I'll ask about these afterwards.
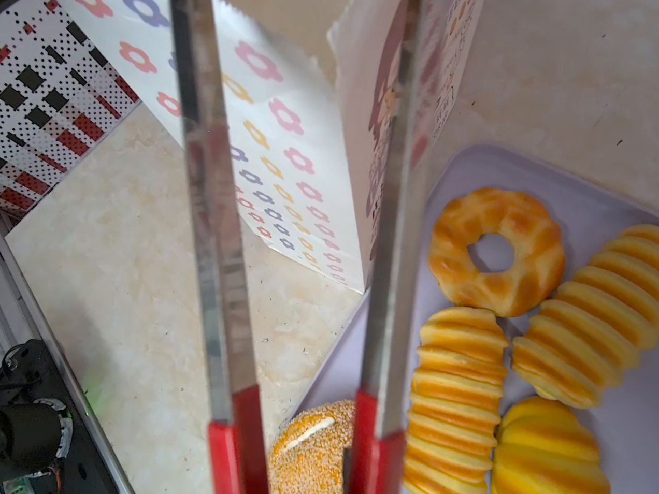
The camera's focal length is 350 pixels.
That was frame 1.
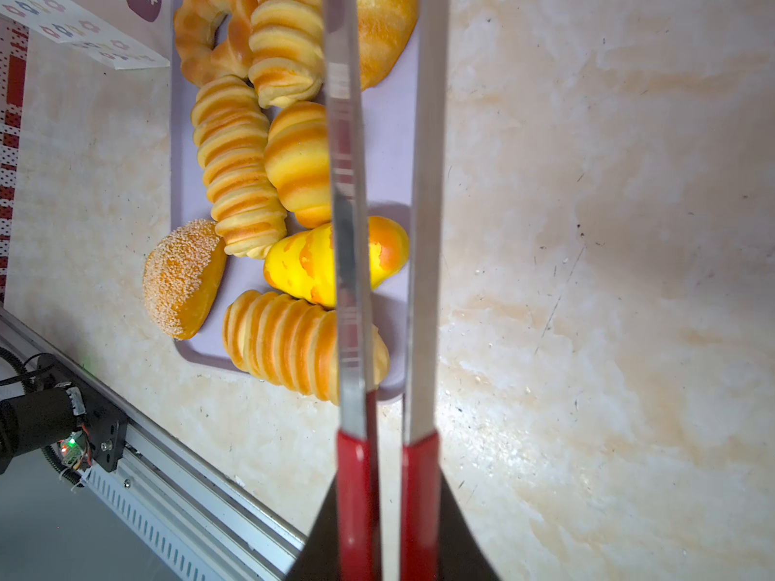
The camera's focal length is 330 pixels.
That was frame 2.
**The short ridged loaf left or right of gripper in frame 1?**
Right

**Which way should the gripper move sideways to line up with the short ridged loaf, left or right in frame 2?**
Left

